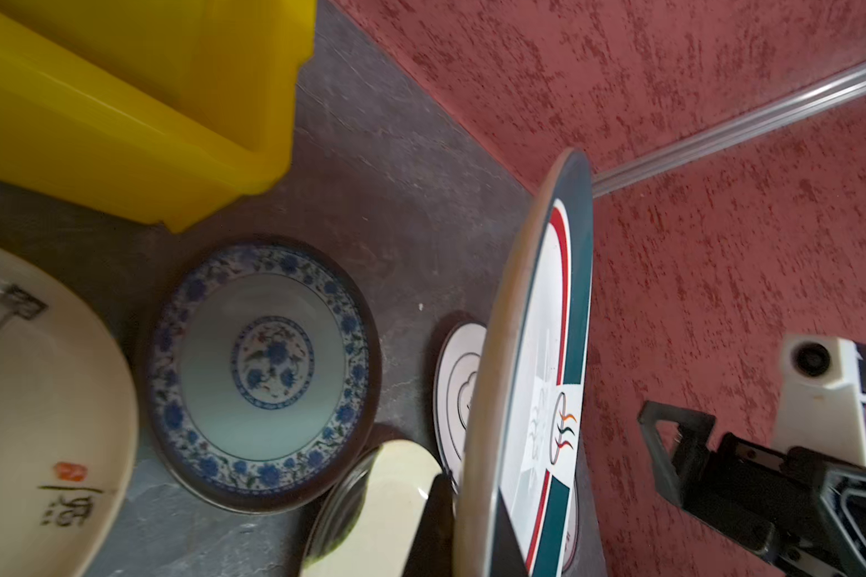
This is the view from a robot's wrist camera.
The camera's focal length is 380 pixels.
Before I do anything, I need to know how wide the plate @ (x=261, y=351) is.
Roughly 14.5 centimeters
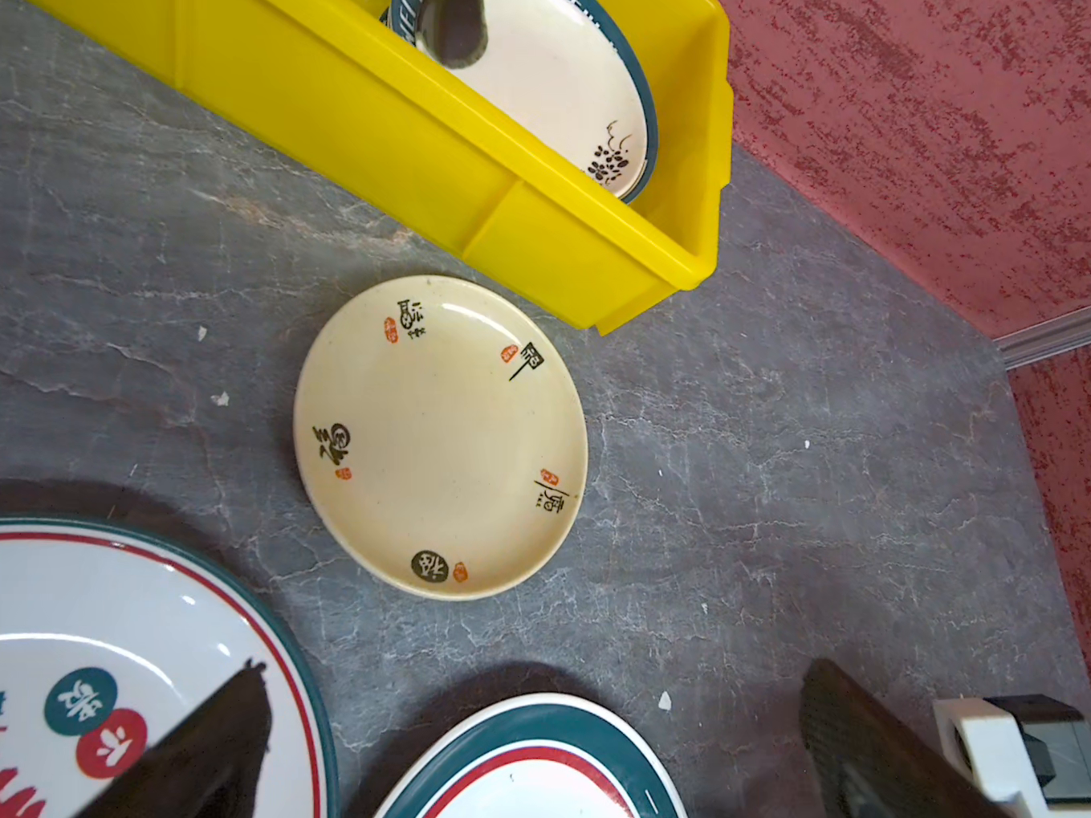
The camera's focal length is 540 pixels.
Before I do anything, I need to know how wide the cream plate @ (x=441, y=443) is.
Roughly 15.0 centimeters
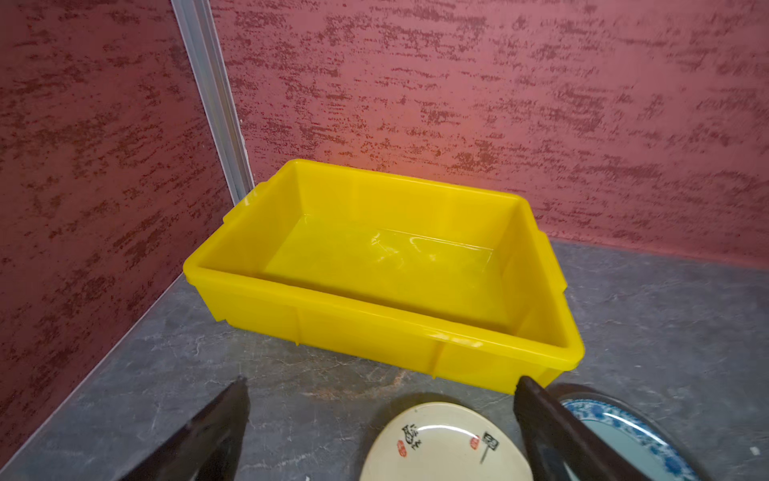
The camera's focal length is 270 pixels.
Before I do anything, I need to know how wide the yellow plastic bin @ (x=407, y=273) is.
Roughly 24.0 centimeters
